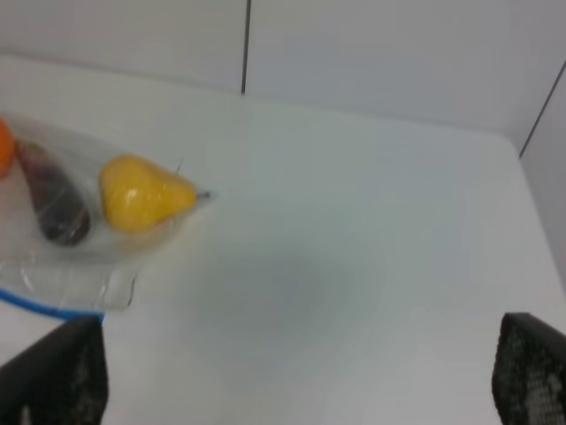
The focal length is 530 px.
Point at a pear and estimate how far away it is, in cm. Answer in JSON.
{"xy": [142, 191], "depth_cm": 51.3}
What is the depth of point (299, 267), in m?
0.527
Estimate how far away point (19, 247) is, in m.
0.515
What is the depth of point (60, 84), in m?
0.724
